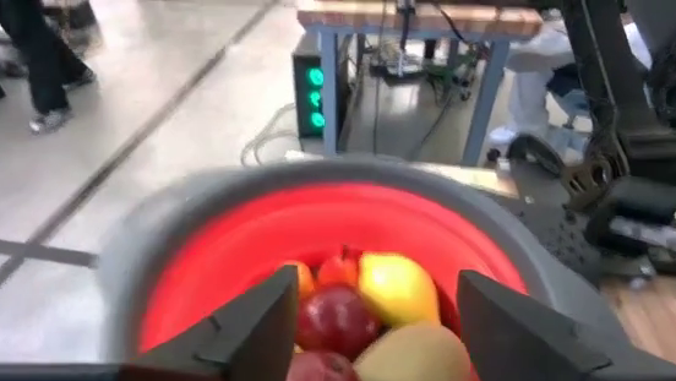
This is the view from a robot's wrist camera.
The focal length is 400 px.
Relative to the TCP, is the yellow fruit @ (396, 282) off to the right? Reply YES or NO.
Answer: YES.
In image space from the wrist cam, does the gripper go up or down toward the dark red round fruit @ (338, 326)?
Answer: Down.
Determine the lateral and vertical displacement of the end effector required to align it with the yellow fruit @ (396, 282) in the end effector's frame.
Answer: Right 1.7 centimetres; down 4.9 centimetres.
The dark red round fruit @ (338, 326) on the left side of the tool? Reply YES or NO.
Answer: YES.
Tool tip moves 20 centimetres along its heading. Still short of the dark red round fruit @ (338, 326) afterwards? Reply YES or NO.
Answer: NO.
